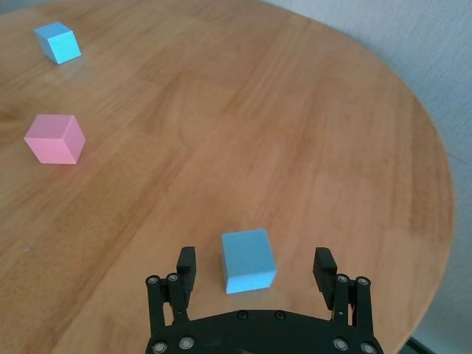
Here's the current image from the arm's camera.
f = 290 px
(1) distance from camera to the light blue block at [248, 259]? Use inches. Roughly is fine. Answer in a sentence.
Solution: Along the camera's viewing axis, the light blue block at [248, 259] is 7 inches out.
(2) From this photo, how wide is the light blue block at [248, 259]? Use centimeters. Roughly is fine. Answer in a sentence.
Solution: Side to side, the width of the light blue block at [248, 259] is about 3 centimeters.
